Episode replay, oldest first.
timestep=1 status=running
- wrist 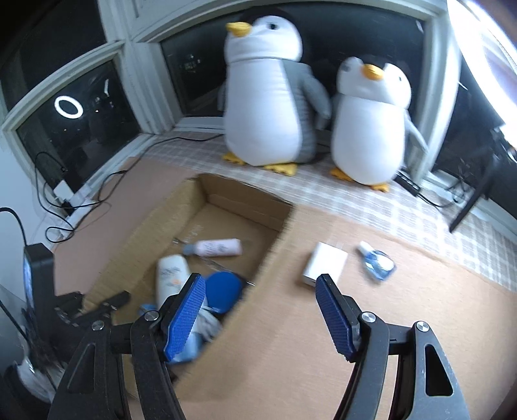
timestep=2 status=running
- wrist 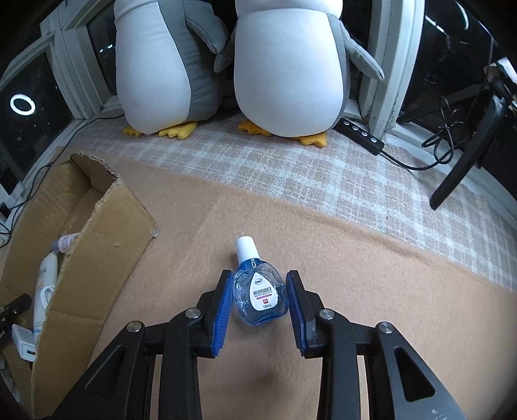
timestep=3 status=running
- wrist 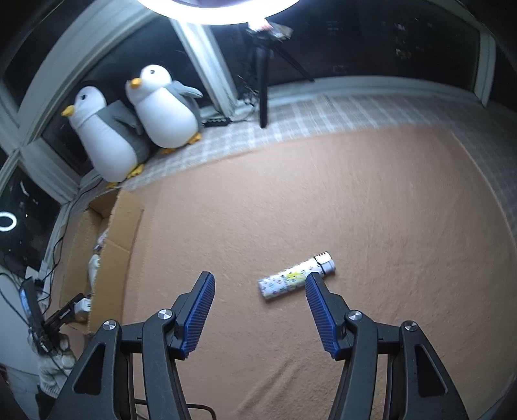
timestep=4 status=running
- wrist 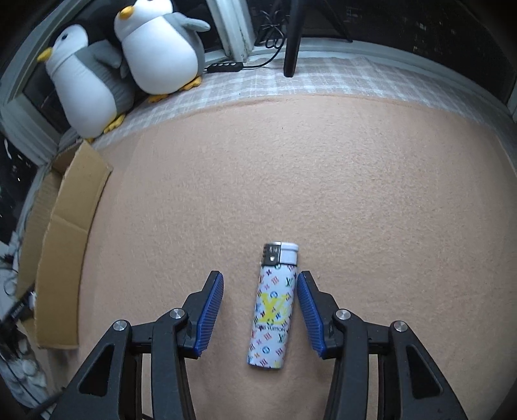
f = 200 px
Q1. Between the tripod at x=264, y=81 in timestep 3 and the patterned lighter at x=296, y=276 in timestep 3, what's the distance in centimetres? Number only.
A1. 32.6

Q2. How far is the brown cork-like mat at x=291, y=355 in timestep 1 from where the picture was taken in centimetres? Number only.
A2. 17.4

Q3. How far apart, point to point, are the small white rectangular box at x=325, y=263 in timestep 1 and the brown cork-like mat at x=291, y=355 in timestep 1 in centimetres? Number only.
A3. 10.8

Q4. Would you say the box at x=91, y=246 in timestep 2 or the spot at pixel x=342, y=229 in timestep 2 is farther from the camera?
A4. spot at pixel x=342, y=229 in timestep 2

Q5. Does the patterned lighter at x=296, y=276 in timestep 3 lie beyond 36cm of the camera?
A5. no

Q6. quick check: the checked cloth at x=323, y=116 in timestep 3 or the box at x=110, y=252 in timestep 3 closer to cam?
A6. box

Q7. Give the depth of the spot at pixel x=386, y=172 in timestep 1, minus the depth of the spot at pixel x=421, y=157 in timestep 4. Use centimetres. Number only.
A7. 11.5

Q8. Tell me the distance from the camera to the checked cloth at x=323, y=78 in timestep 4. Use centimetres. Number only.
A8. 21.2

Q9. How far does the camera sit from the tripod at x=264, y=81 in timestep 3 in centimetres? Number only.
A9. 29.2

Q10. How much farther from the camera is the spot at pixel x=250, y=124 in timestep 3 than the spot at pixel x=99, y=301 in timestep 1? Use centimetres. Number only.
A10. 18.9

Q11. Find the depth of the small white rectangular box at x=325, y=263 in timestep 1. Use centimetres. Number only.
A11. 21.0

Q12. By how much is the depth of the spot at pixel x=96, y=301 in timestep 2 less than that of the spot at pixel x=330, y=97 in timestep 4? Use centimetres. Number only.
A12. 8.7

